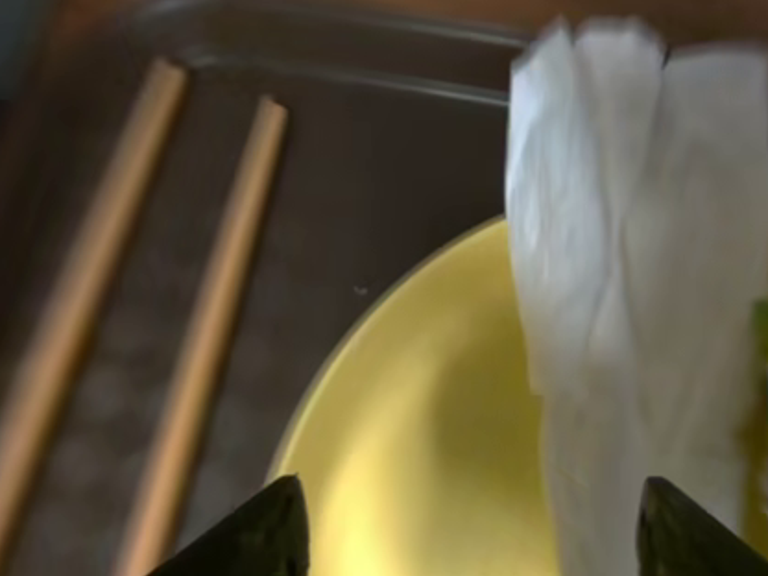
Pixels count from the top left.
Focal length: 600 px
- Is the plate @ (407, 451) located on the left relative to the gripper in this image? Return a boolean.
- true
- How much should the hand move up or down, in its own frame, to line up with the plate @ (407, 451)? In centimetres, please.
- Go 2.4 centimetres down.
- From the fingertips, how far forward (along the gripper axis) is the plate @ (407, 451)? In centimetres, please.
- About 5.1 centimetres, forward only.
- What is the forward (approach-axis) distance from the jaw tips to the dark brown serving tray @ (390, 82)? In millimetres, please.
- Around 119 millimetres forward.
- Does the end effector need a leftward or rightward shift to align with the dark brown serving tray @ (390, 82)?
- Going by the photo, left.
